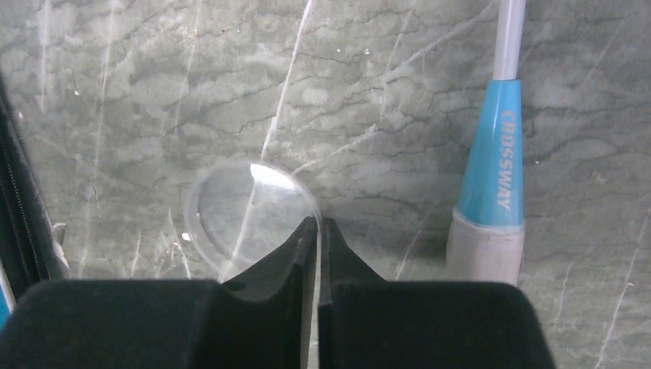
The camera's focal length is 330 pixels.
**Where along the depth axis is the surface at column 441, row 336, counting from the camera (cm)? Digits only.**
3.0

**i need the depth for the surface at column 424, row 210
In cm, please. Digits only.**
14.2

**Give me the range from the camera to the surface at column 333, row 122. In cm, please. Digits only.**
13.4

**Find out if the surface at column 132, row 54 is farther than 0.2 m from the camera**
No

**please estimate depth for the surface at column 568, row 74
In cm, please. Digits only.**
11.3

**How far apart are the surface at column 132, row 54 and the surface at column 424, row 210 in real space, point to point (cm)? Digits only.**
13.8

